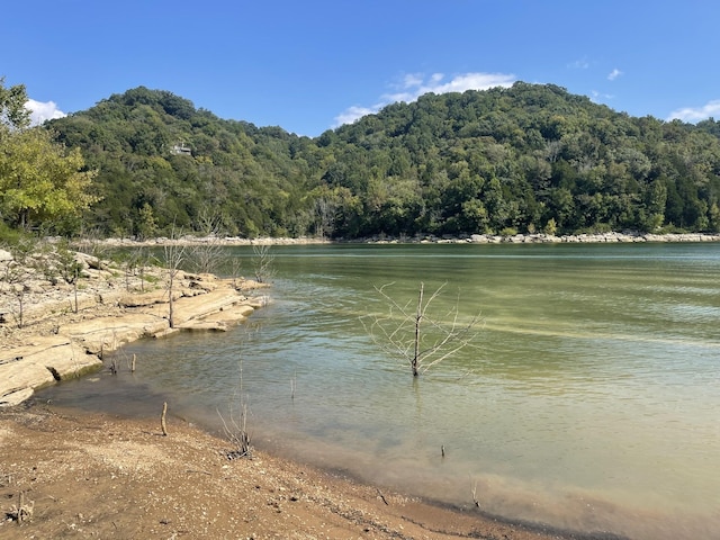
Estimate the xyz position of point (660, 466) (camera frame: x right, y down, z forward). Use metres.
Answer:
(4.74, 3.09, 7.64)

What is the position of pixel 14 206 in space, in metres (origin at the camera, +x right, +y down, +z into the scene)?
(-19.67, -3.62, 27.58)

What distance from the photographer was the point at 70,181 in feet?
111

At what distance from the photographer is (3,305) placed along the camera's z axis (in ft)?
55.3

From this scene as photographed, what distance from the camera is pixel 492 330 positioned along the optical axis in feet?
61.2

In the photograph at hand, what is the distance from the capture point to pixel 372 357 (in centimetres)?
1466

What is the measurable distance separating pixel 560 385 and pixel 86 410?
34.9ft

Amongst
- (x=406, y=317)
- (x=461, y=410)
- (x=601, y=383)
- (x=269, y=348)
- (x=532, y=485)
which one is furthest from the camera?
(x=406, y=317)

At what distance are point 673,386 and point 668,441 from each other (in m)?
3.81

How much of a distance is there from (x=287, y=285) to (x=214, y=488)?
2901cm

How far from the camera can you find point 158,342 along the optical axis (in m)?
16.2

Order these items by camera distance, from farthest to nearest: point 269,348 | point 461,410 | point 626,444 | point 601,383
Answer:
point 269,348 → point 601,383 → point 461,410 → point 626,444

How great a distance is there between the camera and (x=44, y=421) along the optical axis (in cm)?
893

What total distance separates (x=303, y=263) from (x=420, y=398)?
1875 inches

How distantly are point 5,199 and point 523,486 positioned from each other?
30589 millimetres

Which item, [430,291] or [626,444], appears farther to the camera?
[430,291]

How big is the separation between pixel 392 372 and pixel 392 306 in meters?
11.3

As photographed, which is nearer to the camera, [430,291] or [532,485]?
[532,485]

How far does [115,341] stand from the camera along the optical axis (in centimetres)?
1498

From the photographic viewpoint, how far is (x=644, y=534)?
5.83 m

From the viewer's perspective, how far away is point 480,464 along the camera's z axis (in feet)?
25.0

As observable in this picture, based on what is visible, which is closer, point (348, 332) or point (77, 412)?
point (77, 412)

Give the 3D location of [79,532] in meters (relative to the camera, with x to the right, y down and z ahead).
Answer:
(-2.88, 2.69, 4.97)
